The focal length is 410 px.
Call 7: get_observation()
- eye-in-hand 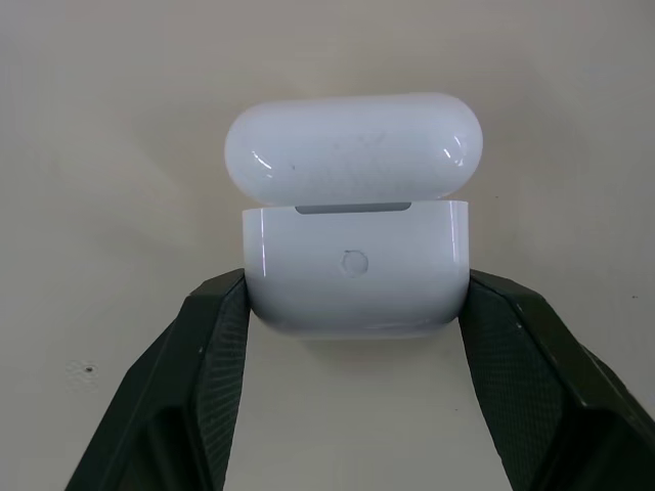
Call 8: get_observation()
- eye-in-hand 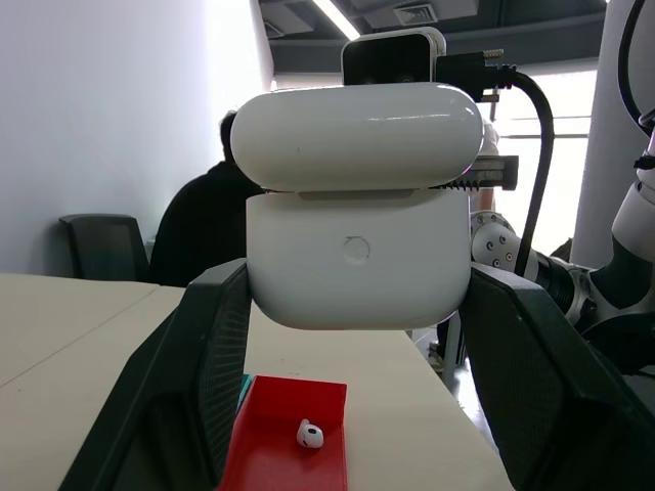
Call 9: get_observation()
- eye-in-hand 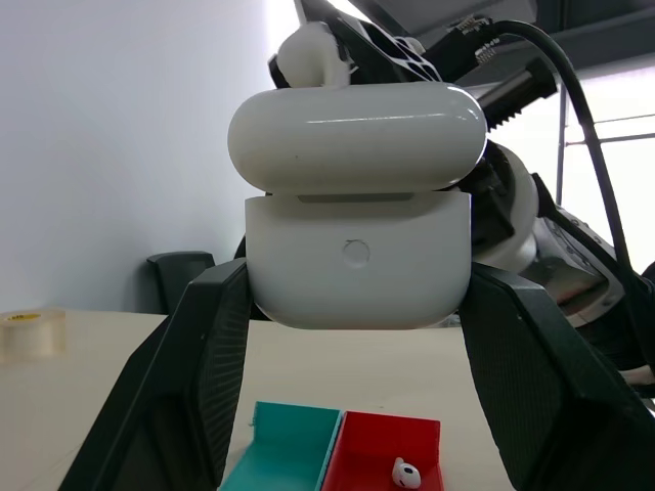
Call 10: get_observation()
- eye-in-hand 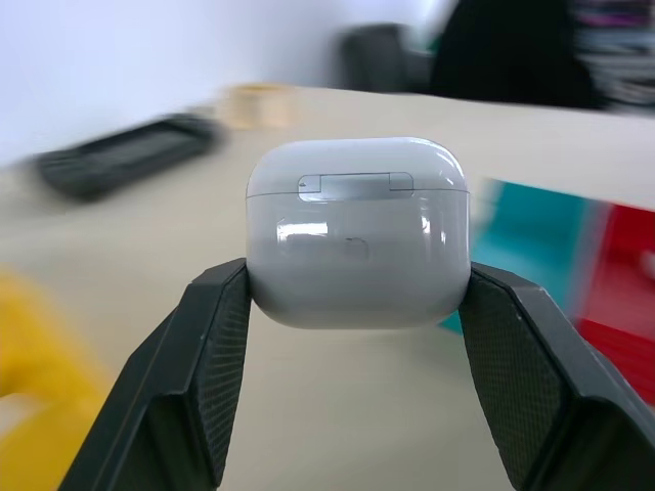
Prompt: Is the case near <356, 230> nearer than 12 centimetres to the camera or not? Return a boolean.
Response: True

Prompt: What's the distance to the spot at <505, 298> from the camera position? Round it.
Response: ~8 centimetres.

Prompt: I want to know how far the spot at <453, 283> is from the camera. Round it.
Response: ~9 centimetres.

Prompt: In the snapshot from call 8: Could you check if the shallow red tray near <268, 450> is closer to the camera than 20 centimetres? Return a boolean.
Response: False

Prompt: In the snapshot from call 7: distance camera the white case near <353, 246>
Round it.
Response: ~8 centimetres.

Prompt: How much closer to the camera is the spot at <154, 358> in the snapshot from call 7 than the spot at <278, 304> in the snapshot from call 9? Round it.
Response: 2 centimetres.

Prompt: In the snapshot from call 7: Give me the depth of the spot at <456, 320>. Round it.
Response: ~10 centimetres.

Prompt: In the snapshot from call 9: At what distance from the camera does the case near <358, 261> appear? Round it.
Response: ~9 centimetres.

